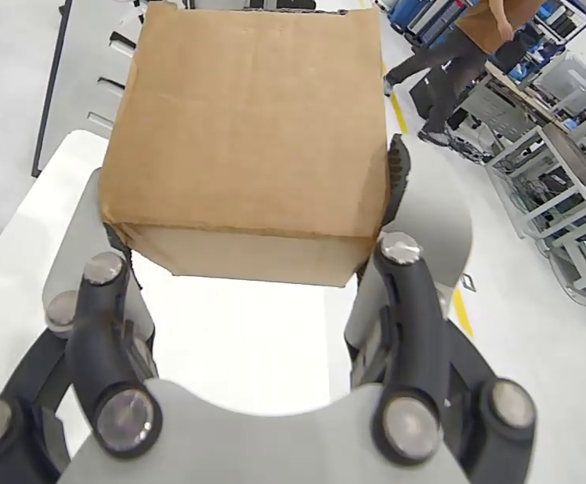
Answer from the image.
Euclidean distance the carton seen at 247,143 to the surface at 78,280:
54 mm.
Euclidean distance the surface at 501,281 to the surface at 546,388:
689 mm.
Euclidean distance the surface at 514,1 to the surface at 423,256:
3560 mm.
Euclidean distance the surface at 37,387 to the surface at 9,172:
1538 mm.
greater camera distance (the surface at 514,1, the carton seen at 247,143):
The surface at 514,1.
camera distance the surface at 9,172 minus the surface at 37,387:
1171 mm.
